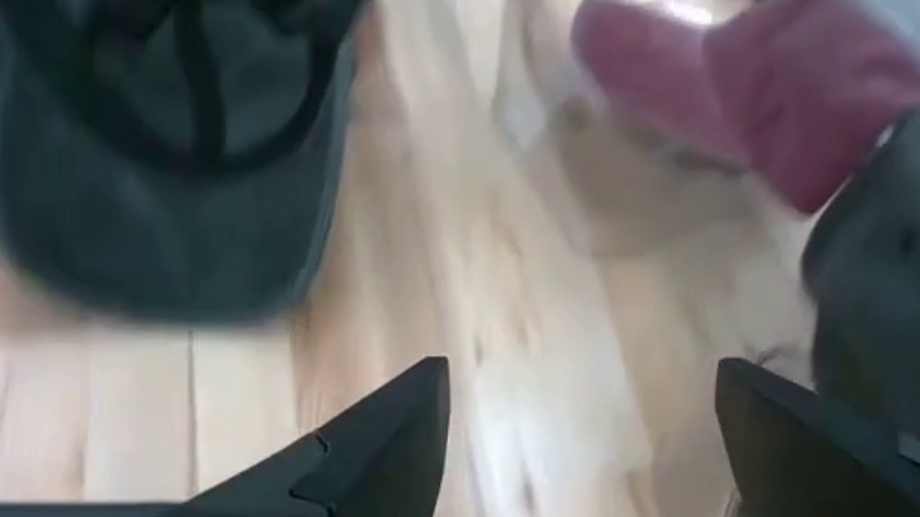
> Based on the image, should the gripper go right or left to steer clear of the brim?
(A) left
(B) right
B
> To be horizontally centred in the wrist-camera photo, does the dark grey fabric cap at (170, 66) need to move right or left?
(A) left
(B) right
B
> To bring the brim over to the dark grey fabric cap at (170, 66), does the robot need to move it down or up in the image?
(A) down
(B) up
B
